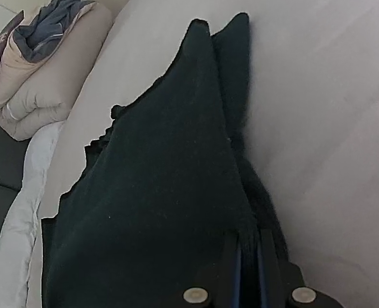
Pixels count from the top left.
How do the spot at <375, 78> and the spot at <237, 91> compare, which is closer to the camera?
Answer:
the spot at <375, 78>
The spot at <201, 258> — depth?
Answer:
15.5 centimeters
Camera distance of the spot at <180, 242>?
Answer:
17.1 centimeters
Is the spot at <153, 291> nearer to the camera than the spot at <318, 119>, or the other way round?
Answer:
the spot at <318, 119>
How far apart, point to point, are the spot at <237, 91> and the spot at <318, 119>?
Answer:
7.2 centimeters
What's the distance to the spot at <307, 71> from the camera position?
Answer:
14.7 centimeters
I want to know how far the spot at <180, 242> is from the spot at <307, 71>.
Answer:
12.0 centimeters
